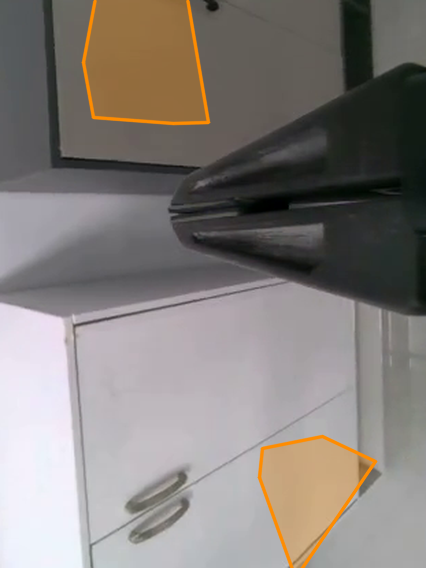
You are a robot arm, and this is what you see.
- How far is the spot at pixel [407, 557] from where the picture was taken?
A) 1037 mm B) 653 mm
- A
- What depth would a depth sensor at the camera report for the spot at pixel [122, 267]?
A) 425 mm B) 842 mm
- B
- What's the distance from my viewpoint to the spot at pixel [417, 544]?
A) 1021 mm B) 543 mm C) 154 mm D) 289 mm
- A
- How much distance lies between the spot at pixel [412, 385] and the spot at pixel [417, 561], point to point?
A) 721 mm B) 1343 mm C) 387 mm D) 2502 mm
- C
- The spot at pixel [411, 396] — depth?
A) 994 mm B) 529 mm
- A
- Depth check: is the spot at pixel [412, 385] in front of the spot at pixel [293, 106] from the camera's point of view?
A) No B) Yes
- A
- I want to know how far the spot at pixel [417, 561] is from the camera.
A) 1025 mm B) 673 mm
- A
